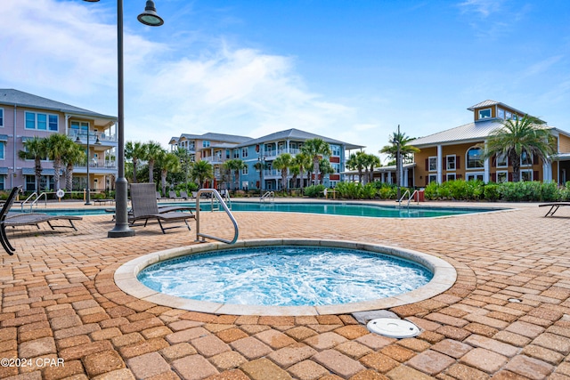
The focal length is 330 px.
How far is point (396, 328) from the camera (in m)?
2.324
